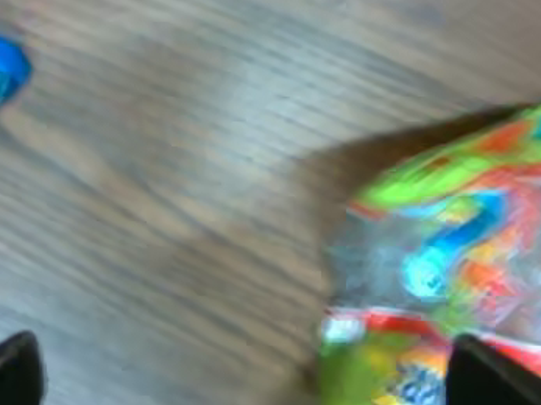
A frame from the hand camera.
Estimate how far the spot at x=186, y=100 lies from the spot at x=209, y=198 in the physical scene. Use a full sentence.
Answer: Measured point to point, the spot at x=209, y=198 and the spot at x=186, y=100 are 4.2 centimeters apart.
how far is the spot at x=60, y=274 from the spot at x=192, y=25 in real life
Use a full sentence.
Answer: The spot at x=192, y=25 and the spot at x=60, y=274 sit about 11.5 centimeters from each other.
What is the depth value of the spot at x=209, y=198? Use a full sentence.
Answer: The camera sees the spot at x=209, y=198 at a depth of 21.1 centimeters.
How far from the spot at x=145, y=117 is the spot at x=195, y=89? Use a full sentence.
Answer: Measured point to point, the spot at x=195, y=89 and the spot at x=145, y=117 are 2.3 centimeters apart.
What's the camera's distance to the spot at x=195, y=89? Use a full sentence.
Answer: The depth of the spot at x=195, y=89 is 20.3 centimeters.
How far is the spot at x=186, y=100 from where the picture was taken? Use a full sentence.
Answer: The depth at the spot at x=186, y=100 is 20.3 centimeters.
Tell me how far into the scene the spot at x=192, y=25 sits, measured from the camera. Use a full sentence.
Answer: The spot at x=192, y=25 appears at a camera distance of 19.8 centimeters.
In this picture, how far from the camera is the spot at x=60, y=274? Use a full sentence.
Answer: Along the camera's viewing axis, the spot at x=60, y=274 is 20.5 centimeters out.
